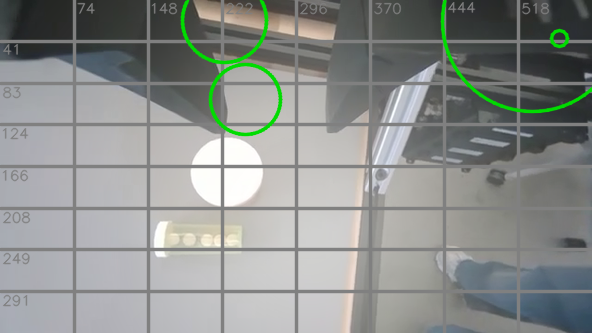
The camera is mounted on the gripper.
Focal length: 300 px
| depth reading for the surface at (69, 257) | 22.4 cm |
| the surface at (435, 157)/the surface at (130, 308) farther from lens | The surface at (435, 157) |
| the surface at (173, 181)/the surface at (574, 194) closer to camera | The surface at (173, 181) |
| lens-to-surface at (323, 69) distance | 27.9 cm |
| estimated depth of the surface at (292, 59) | 27.1 cm |
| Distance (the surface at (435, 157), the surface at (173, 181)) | 36.5 cm |
